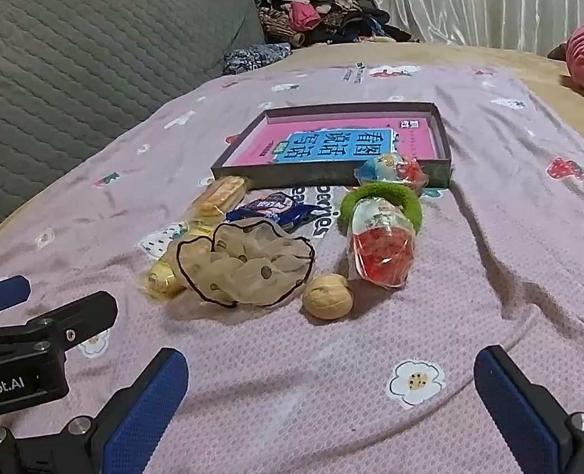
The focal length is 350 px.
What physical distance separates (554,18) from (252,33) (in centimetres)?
239.0

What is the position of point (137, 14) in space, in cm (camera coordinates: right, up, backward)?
(-53.4, 73.1, -88.4)

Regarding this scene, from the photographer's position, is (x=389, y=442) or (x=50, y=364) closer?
(x=50, y=364)

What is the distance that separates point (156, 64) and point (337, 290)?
1097 mm

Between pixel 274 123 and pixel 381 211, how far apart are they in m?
0.434

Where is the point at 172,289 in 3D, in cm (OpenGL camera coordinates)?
(-10.5, -4.5, -28.5)

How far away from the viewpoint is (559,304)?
19.3 cm

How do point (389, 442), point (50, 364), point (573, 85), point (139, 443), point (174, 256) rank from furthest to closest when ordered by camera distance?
point (573, 85) > point (174, 256) > point (389, 442) > point (50, 364) > point (139, 443)

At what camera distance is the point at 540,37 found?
1.889 m

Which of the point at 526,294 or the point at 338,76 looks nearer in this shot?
the point at 526,294

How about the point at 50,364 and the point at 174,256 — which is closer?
the point at 50,364

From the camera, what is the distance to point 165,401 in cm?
9.3

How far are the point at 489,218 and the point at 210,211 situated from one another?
0.288 meters

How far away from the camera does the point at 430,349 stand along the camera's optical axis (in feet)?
0.649

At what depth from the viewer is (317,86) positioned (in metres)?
0.782

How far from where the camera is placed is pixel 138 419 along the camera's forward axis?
0.075 meters

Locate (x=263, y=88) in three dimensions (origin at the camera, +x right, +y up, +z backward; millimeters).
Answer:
(-83, 388, -844)

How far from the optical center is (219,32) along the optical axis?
1.317 m

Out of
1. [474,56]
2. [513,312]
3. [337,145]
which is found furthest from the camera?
[474,56]

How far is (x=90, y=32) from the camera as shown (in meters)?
0.725

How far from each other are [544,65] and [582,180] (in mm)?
1098

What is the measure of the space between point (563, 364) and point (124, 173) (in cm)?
64.2

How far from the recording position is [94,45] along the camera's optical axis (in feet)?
2.453
